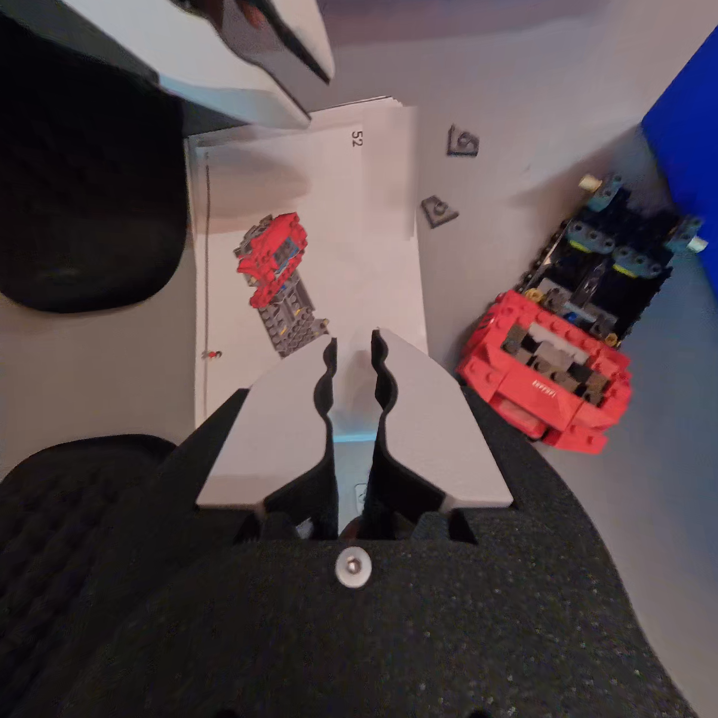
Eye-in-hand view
**Question:** Depth-wise, the spot at (715, 627) or the spot at (22, 211): which comes first?
(A) the spot at (715, 627) (B) the spot at (22, 211)
**Answer:** A

**Question:** Depth-wise, the spot at (464, 475) or the spot at (650, 419): which comes first?
(A) the spot at (464, 475) (B) the spot at (650, 419)
**Answer:** A

**Question:** Depth-wise, the spot at (119, 118) or the spot at (157, 673): which comes first?
(A) the spot at (157, 673) (B) the spot at (119, 118)
**Answer:** A

